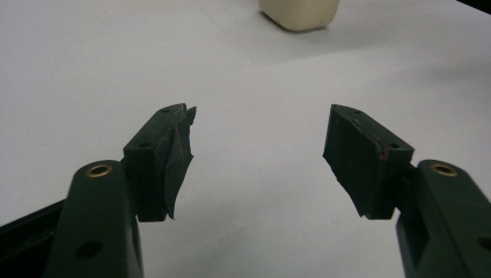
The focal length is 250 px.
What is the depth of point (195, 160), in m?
0.164
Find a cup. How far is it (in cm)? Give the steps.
Position in the image: (300, 13)
Edge pixels: (268, 16), (334, 16)
Apparent size = 334 − 268 = 66 px
Actual size ≈ 8.2 cm
Depth = focal length × actual size / apparent size = 250 × 8.2 / 66 = 31.1 cm
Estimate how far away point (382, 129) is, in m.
0.086
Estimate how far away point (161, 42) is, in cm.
25.3
